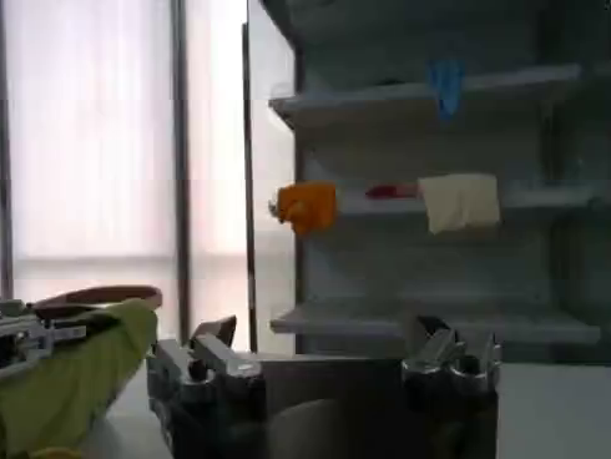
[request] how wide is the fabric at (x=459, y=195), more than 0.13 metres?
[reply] yep
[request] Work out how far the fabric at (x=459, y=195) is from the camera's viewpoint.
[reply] 1.15 metres
